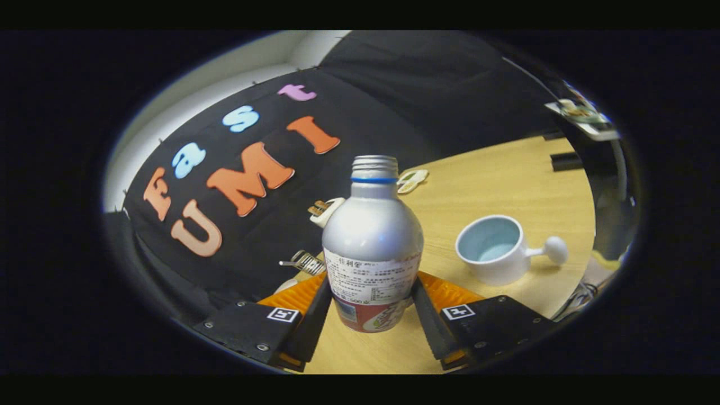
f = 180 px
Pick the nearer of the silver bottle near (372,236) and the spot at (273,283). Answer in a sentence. It's the silver bottle near (372,236).
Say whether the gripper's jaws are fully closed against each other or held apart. The jaws are held apart, with a bottle between them.
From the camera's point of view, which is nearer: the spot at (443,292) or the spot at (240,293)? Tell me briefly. Should be the spot at (443,292).
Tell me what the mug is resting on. The mug is on the light wooden tabletop.
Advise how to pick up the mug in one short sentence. Keep it upright and grip it gently by its rim or by the knob-ended handle on its right.
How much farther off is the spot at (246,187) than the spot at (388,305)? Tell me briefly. by 47.6 centimeters
